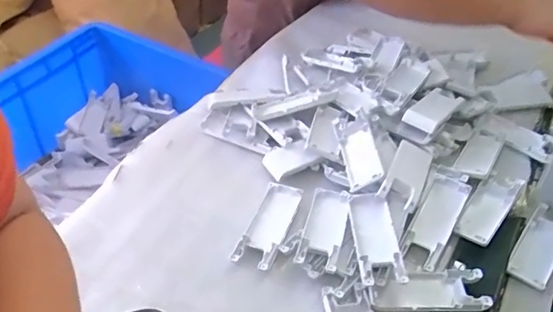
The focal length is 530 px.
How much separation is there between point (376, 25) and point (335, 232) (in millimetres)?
454

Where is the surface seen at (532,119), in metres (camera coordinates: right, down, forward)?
(0.348, -0.050, 0.720)

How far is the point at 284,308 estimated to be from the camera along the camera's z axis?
18.53 inches

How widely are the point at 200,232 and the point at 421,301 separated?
0.730 ft

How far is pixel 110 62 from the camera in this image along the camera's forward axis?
0.97 m

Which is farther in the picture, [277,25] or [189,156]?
[277,25]

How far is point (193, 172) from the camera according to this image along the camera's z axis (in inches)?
23.48

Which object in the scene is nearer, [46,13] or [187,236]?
[187,236]

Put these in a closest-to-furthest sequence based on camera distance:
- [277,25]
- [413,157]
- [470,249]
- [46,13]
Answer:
[470,249] < [413,157] < [277,25] < [46,13]

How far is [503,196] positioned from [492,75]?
0.30 m

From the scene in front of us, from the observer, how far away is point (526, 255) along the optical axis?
519mm

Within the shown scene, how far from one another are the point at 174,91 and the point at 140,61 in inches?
3.15

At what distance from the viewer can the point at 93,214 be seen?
1.742ft

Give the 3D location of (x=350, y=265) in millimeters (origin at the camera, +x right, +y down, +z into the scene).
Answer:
(69, 102, 492)

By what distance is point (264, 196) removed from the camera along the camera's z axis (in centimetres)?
56.6

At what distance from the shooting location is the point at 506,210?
55.7 centimetres

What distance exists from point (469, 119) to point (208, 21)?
1744mm

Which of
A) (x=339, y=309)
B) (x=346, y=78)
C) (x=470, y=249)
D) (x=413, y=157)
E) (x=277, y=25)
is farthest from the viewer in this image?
(x=277, y=25)

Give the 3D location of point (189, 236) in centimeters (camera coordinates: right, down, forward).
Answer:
(-8.8, 8.1, 52.9)

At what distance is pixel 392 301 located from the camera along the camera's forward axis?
475 millimetres

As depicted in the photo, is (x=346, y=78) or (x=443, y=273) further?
(x=346, y=78)

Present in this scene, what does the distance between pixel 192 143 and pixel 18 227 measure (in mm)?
328

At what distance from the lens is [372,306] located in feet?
1.53
